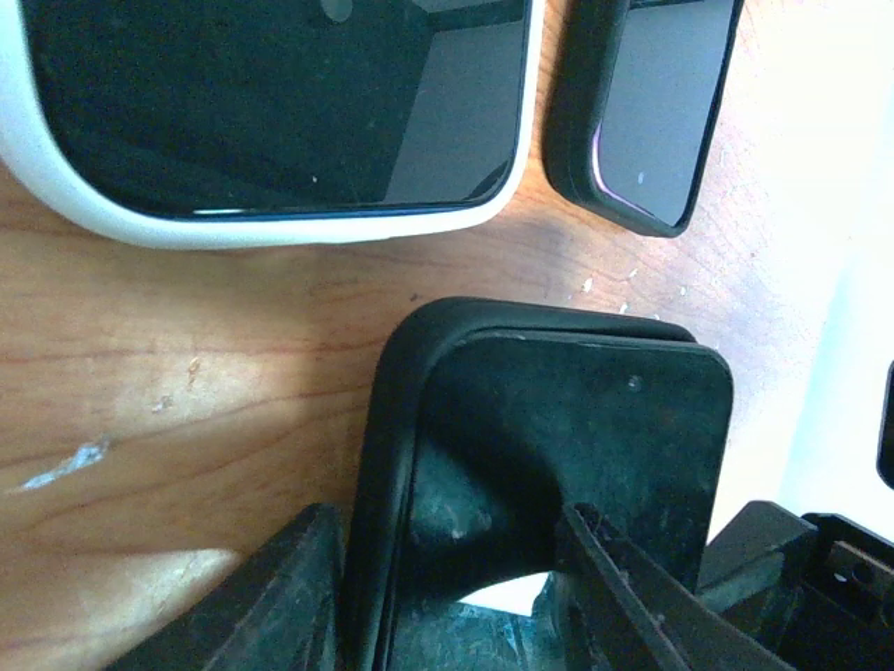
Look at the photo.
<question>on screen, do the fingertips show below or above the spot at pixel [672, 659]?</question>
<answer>Above.</answer>
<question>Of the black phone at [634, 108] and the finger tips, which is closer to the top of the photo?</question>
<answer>The black phone at [634, 108].</answer>
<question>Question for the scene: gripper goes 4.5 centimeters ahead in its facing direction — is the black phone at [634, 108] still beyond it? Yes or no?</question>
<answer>Yes.</answer>
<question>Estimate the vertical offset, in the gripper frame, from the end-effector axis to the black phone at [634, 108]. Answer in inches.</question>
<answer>Up by 2.6 inches.</answer>
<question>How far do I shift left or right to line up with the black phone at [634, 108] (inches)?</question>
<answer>Right by 1.7 inches.</answer>
